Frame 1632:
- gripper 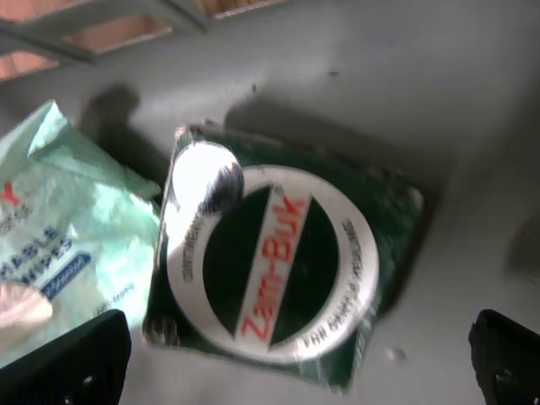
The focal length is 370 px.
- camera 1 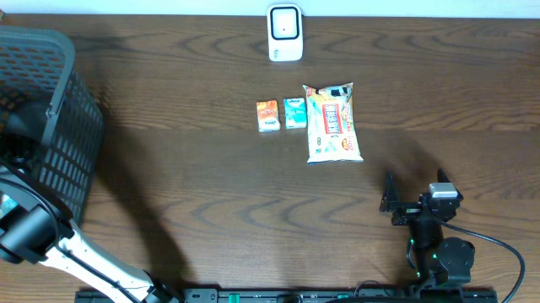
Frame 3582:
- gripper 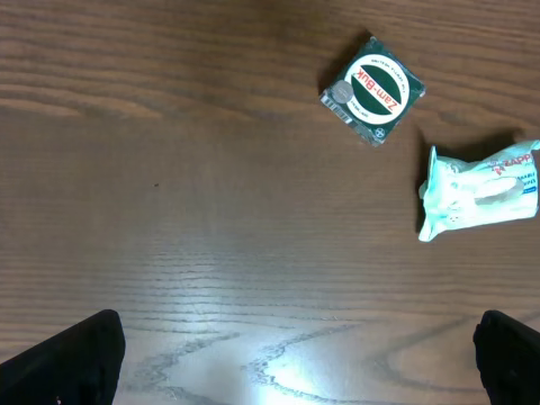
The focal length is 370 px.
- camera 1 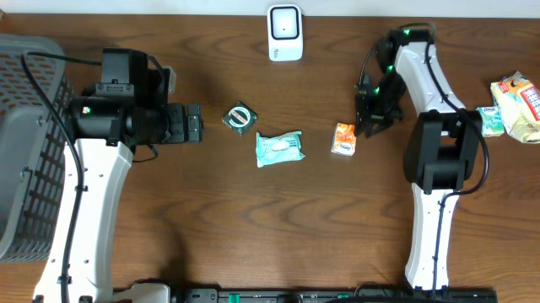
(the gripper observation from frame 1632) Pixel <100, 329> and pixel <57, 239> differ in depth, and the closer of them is pixel <100, 329>.
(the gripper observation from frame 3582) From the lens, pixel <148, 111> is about 30.2 cm away.
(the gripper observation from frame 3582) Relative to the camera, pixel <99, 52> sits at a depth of 29.7 cm.
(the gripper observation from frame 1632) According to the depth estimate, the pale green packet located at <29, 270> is 11.0 cm from the camera.
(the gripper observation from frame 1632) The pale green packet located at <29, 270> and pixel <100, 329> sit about 3.8 cm from each other.
